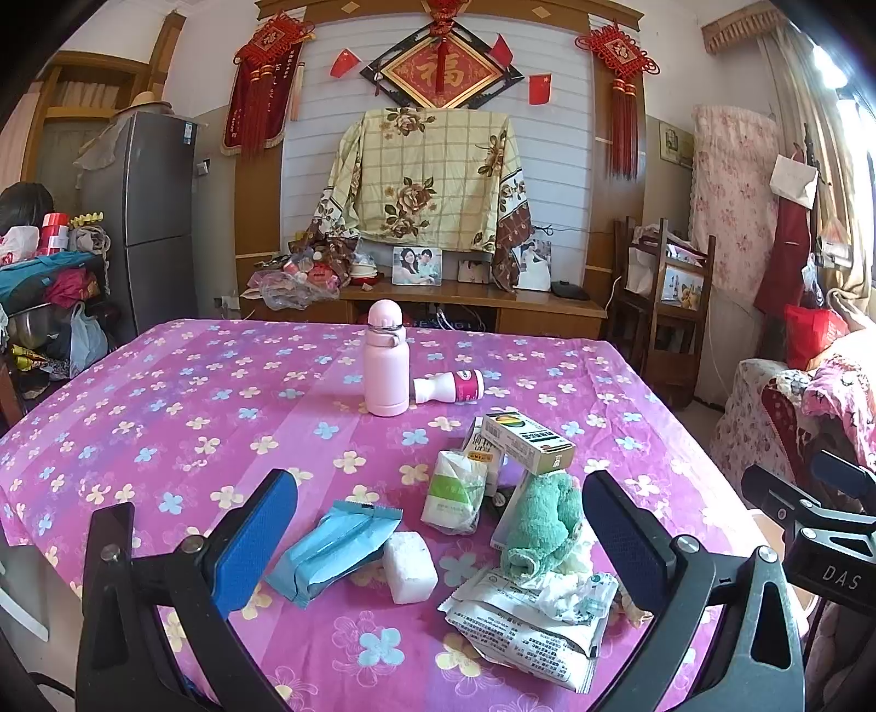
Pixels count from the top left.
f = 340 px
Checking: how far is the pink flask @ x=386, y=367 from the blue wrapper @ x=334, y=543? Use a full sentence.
As the crow flies, the pink flask @ x=386, y=367 to the blue wrapper @ x=334, y=543 is 10.4 in.
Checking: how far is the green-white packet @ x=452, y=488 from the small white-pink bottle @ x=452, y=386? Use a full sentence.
As the crow flies, the green-white packet @ x=452, y=488 to the small white-pink bottle @ x=452, y=386 is 8.8 in.
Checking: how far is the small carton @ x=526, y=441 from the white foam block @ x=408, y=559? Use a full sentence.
As the crow flies, the small carton @ x=526, y=441 to the white foam block @ x=408, y=559 is 6.2 in.
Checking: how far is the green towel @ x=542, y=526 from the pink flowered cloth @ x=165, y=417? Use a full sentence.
As the crow flies, the green towel @ x=542, y=526 to the pink flowered cloth @ x=165, y=417 is 22.9 in.
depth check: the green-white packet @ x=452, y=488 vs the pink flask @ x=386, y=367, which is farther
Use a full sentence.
Between the green-white packet @ x=452, y=488 and the pink flask @ x=386, y=367, the greater distance from the camera belongs to the pink flask.
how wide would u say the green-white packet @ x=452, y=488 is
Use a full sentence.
A grasp on the green-white packet @ x=452, y=488 requires a jaw opening of about 2.1 in.
